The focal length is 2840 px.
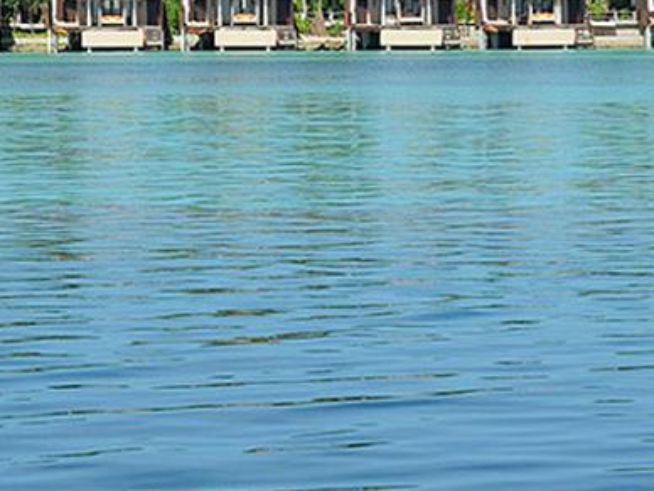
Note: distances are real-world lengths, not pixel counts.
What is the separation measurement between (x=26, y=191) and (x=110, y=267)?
9.93 metres

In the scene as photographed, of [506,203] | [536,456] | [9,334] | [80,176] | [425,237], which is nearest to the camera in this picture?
[536,456]

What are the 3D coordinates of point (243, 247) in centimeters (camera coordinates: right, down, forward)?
(-69, 1, 2343)

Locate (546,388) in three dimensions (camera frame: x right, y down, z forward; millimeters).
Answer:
(1077, 703, 14072)

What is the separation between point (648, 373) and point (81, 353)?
317cm

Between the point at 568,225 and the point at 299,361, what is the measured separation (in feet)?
35.2

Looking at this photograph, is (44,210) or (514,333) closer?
(514,333)

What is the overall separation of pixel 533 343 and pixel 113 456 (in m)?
4.67

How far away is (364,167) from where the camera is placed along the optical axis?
3619 cm

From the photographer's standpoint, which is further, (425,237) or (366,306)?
(425,237)

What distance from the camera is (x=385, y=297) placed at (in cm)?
1898

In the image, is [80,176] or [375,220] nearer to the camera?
[375,220]

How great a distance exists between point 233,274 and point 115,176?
13.6m

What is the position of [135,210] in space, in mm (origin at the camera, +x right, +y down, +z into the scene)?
(-1899, -350, 28171)

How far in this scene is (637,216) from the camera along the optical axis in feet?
88.5

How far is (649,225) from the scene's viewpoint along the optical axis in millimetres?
25773

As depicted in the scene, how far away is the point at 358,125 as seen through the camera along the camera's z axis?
5023cm

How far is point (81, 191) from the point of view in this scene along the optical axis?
31245mm

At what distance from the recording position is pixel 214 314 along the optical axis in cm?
1788

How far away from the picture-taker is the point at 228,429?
12.7m

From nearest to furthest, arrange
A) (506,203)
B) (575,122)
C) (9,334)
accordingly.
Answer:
(9,334) → (506,203) → (575,122)

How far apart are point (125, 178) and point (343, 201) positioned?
5.19 meters

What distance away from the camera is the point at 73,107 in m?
60.2
